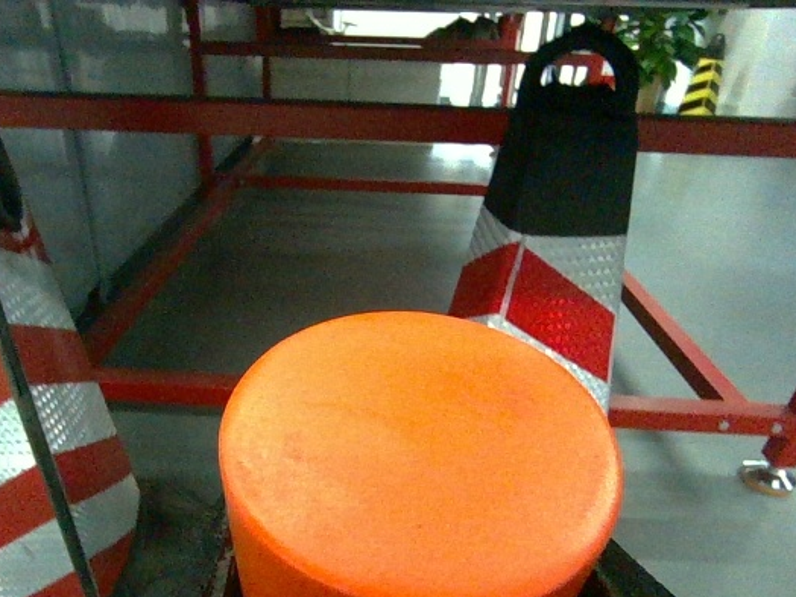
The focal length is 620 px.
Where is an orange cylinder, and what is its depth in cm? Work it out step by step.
Position in the image: (423, 471)
Edges: (231, 520), (615, 520)
Apparent size = 615 - 231 = 384 px
True size ≈ 4.0 cm
Distance = focal length · true size / apparent size = 620 · 4.0 / 384 = 6.5 cm
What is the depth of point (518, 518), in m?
0.061
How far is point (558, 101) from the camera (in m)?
0.498
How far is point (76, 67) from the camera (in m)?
1.237
